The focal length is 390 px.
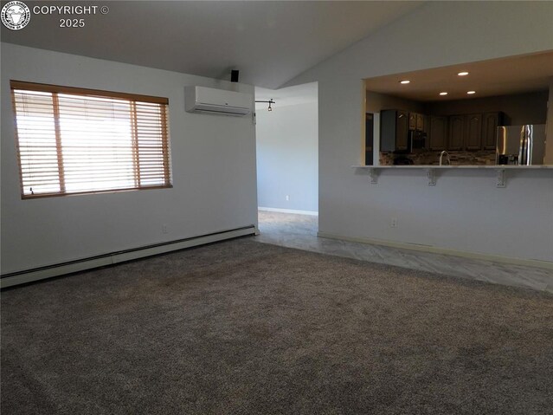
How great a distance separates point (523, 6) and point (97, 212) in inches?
196

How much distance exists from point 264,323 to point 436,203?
10.0 ft

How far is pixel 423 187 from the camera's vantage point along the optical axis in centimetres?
495

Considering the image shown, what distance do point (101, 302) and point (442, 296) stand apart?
2941 millimetres

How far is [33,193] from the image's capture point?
3.88 metres

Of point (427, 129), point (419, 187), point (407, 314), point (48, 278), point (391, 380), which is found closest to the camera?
point (391, 380)

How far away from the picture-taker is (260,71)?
5520mm

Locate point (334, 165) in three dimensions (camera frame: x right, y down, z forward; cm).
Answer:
(85, -61, 567)

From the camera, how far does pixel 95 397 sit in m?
2.01

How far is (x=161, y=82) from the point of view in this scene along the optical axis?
4.86 metres

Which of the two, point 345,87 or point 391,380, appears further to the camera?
point 345,87

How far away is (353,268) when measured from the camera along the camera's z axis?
4202 millimetres

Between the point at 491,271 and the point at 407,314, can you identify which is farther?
the point at 491,271

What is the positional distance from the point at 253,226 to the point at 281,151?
2.91 metres

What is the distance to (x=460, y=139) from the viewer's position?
7.74 m

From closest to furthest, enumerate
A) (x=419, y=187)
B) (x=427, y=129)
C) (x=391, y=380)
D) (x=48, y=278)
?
(x=391, y=380) → (x=48, y=278) → (x=419, y=187) → (x=427, y=129)

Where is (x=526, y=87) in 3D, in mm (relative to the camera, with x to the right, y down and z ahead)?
(4188, -2000, 6468)

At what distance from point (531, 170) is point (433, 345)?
273cm

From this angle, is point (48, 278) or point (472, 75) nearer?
point (48, 278)

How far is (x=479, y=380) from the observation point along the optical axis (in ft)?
6.88

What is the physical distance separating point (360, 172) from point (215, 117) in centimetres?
220

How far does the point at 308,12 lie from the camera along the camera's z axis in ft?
13.8

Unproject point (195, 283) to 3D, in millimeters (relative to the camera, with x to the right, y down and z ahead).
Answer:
(-800, 749, 3806)
